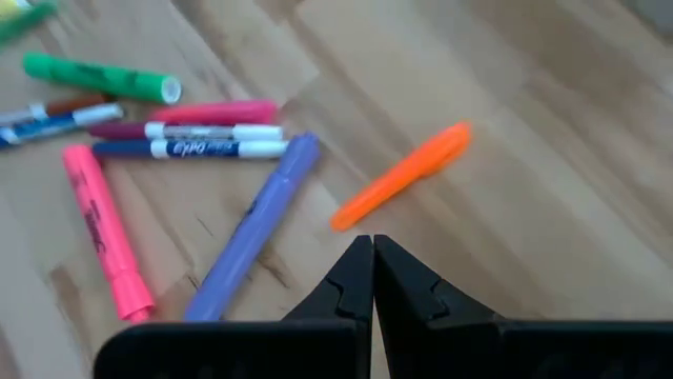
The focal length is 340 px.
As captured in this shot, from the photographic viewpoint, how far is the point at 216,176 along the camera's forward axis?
8.26 inches

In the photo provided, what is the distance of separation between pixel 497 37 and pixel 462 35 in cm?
1.9

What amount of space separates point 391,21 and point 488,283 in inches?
6.25

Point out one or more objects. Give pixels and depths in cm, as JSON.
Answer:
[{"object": "orange marker", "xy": [402, 175], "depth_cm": 18.0}]

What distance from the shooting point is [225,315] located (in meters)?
0.192

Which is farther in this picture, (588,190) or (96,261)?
(96,261)

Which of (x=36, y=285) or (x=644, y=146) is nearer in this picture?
(x=644, y=146)

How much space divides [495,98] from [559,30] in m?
0.052

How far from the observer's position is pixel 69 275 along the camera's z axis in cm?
21.7

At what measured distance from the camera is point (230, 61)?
22.4 cm

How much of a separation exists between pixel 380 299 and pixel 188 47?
0.736ft

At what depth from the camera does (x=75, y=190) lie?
8.33 inches

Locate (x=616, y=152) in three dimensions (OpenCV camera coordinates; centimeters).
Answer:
(13.6, -1.9, 16.8)

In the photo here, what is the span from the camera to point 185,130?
21.0 cm

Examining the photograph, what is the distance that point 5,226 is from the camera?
235 millimetres

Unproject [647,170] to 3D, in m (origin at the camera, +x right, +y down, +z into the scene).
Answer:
(0.148, -0.010, 0.164)

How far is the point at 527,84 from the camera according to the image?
18.3cm
